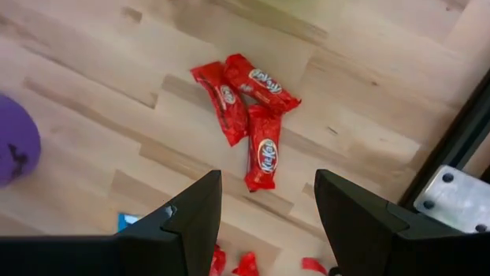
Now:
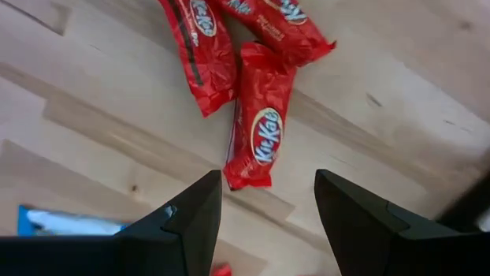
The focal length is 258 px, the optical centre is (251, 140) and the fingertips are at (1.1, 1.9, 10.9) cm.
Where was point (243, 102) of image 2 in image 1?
[252, 136]
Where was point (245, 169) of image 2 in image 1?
[257, 176]
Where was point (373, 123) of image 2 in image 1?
[334, 144]
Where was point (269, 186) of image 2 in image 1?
[274, 188]
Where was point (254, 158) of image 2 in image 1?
[261, 169]
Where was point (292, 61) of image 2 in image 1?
[277, 112]
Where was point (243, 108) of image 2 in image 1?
[252, 140]
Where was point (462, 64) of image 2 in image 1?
[380, 105]
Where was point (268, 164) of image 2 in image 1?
[271, 173]
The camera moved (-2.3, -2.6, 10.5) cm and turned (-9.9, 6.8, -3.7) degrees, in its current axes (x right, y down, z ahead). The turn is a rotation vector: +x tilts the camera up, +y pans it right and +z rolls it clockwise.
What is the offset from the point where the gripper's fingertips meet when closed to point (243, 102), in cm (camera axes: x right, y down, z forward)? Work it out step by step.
Same point in image 1: (252, 136)
Lens distortion: small
Corrected for the turn = (252, 136) rotated by (9.9, -6.8, 3.7) degrees = (223, 90)
Shift in x = 223 − 243 = -20 px
Pixels from centre = 223 − 251 = -28 px
Depth = (focal length × move right − pixels from centre × move ahead) / shift = (258 × (-2.3) − (-28) × 10.5) / (-20) = (-593.4 − (-294)) / (-20) = -299.4 / (-20) = 15.0 cm
Right of the camera = (x − centre x) × depth / focal length = (243 − 251) × 15.0 / 258 = -0.5 cm
Down from the camera = (y − centre y) × depth / focal length = (102 − 140) × 15.0 / 258 = -2.2 cm
From the fingertips = (right, down, depth) − fingertips = (-0.5, -2.2, 15.0) − (1.1, 1.9, 10.9) = (-1.6, -4.1, 4.1) cm
Is that point where the fingertips would close? no
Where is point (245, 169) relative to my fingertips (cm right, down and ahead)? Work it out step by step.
Same point in image 1: (257, 176)
Lens distortion: small
Corrected for the turn = (257, 176) rotated by (9.9, -6.8, 3.7) degrees = (225, 131)
Shift in y = 131 − 169 = -38 px
Pixels from centre = 131 − 140 = -9 px
Depth = (focal length × move down − pixels from centre × move ahead) / shift = (258 × (-2.6) − (-9) × 10.5) / (-38) = (-670.8 − (-94.5)) / (-38) = -576.3 / (-38) = 15.2 cm
Right of the camera = (x − centre x) × depth / focal length = (245 − 251) × 15.2 / 258 = -0.4 cm
Down from the camera = (y − centre y) × depth / focal length = (169 − 140) × 15.2 / 258 = 1.7 cm
From the fingertips = (right, down, depth) − fingertips = (-0.4, 1.7, 15.2) − (1.1, 1.9, 10.9) = (-1.5, -0.2, 4.3) cm
Is that point where the fingertips would close? no
